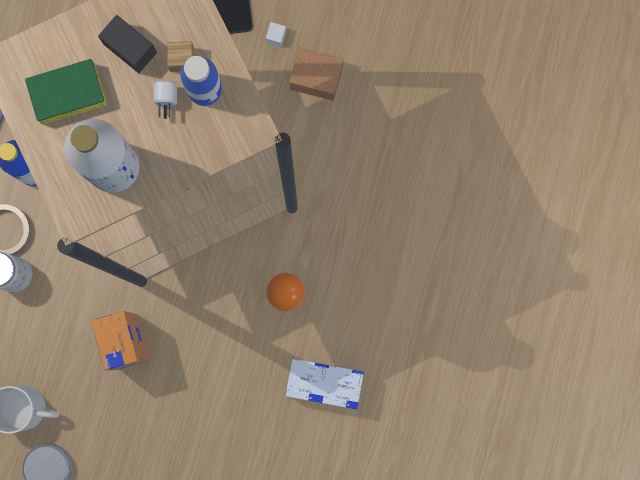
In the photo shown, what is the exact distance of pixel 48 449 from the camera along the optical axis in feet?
7.080

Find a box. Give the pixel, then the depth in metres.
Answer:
[324,383], 2.133 metres

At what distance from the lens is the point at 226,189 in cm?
178.0

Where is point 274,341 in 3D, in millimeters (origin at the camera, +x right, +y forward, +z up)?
(-85, 2215, -189)

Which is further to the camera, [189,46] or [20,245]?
[20,245]

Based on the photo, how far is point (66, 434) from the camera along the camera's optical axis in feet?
7.203

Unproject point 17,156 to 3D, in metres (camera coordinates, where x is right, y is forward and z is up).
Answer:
(-0.528, 2.077, 0.146)

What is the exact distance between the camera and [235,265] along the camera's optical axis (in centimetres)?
222.9

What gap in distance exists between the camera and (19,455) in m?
2.191

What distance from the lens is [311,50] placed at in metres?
2.210

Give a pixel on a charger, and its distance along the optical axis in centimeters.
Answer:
[165,95], 153.0 centimeters

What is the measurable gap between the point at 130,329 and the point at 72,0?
0.666m

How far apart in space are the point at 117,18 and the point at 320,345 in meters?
0.877

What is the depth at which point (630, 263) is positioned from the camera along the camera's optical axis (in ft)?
7.327

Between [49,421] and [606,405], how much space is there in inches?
40.63

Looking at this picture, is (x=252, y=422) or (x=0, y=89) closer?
(x=0, y=89)

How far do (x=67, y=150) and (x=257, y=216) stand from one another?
0.844 m

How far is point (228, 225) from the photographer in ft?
7.303
